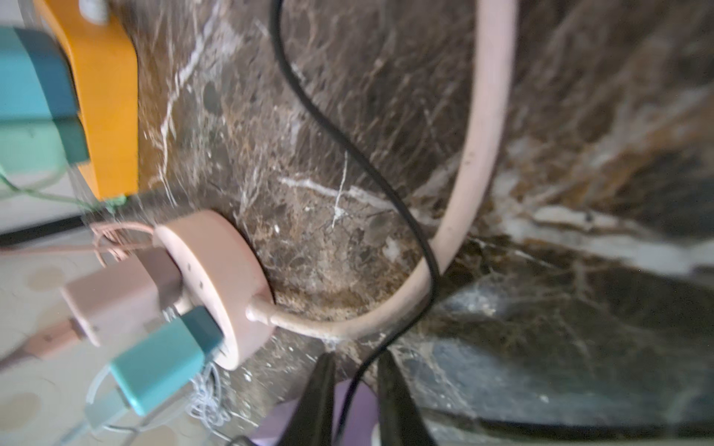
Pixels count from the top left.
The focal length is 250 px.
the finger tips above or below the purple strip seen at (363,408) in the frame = above
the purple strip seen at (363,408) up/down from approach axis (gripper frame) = down by 5 cm
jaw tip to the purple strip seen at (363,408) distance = 5 cm
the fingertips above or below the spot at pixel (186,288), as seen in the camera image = below
